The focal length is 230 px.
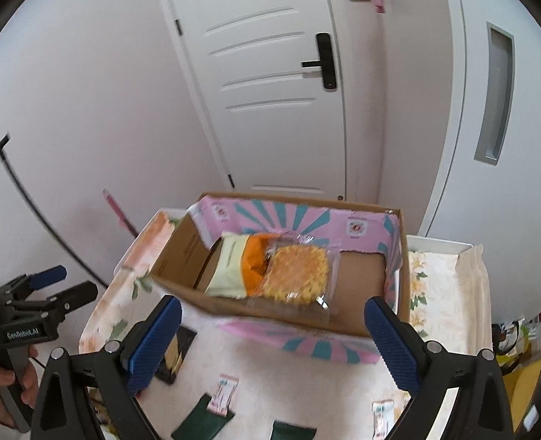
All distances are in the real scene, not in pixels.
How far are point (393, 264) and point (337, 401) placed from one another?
0.185 metres

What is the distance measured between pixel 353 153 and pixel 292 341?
1.044m

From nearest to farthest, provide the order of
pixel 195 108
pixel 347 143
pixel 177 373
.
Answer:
1. pixel 177 373
2. pixel 347 143
3. pixel 195 108

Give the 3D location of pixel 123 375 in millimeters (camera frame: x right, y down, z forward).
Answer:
(-48, 49, 48)

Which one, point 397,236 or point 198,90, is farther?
point 198,90

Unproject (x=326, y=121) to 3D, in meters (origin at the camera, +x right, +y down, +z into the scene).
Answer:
(0.269, -0.485, 1.003)

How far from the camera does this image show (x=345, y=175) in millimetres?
1186

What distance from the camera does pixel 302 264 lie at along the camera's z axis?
0.278 m

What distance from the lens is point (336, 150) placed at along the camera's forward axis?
43.27 inches

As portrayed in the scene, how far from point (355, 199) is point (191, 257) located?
1.151m

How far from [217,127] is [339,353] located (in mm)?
1284

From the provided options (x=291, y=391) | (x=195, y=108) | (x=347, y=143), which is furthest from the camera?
(x=195, y=108)

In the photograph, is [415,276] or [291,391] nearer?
[291,391]

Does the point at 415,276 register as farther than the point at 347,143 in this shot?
No

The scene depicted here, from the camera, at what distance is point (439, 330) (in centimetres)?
21.9

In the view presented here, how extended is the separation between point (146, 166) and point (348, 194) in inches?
43.26

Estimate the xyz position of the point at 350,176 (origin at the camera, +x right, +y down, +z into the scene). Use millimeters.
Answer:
(442, -245, 1177)

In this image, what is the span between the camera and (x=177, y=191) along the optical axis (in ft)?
3.777

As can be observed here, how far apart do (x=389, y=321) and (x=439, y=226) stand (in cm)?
32.8

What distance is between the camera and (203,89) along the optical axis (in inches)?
41.64

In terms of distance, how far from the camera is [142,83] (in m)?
0.785

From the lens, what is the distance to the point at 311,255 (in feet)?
0.937

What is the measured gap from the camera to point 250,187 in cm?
150.2
